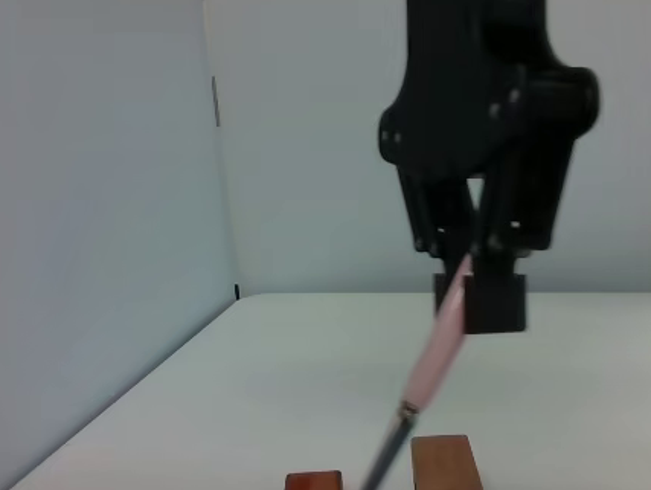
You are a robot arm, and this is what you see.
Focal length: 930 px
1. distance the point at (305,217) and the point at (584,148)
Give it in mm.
Approx. 247 mm
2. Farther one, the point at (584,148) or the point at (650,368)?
The point at (584,148)
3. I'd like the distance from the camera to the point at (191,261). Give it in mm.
Approx. 776 mm
